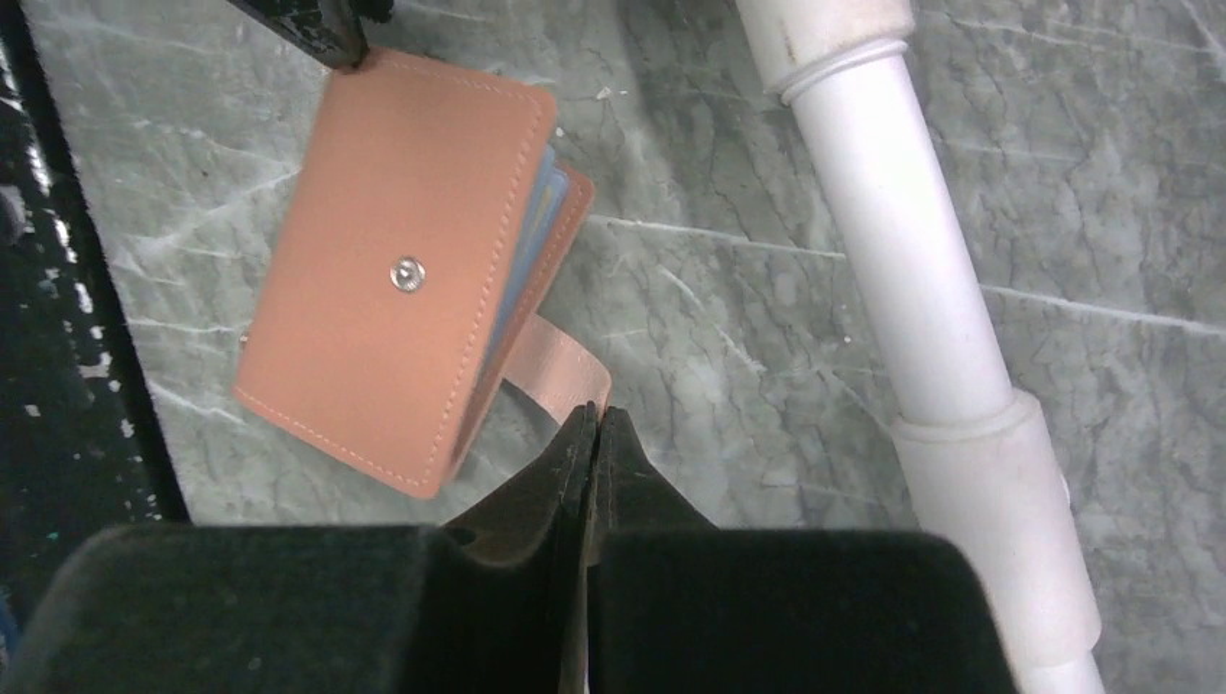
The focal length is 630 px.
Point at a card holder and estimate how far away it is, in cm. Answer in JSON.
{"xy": [376, 365], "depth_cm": 15.9}
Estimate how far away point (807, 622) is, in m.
0.03
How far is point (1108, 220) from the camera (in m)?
0.19
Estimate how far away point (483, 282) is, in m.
0.15
